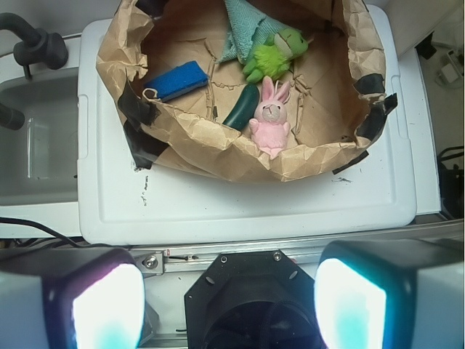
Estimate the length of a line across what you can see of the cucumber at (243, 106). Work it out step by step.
Actual size ≈ 2.3 cm
Opposite edges: (236, 102), (253, 113)
Size in the image = √((253 - 236)² + (113 - 102)²) = 20 px
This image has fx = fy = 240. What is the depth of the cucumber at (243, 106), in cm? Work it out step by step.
Depth = focal length · actual size / size in the image = 240 · 2.3 / 20 = 27.6 cm
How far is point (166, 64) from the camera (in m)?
0.298
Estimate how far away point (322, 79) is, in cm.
29.3
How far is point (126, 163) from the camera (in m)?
0.293
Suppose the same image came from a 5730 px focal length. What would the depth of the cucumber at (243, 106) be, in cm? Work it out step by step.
Depth = focal length · actual size / size in the image = 5730 · 2.3 / 20 = 658.9 cm
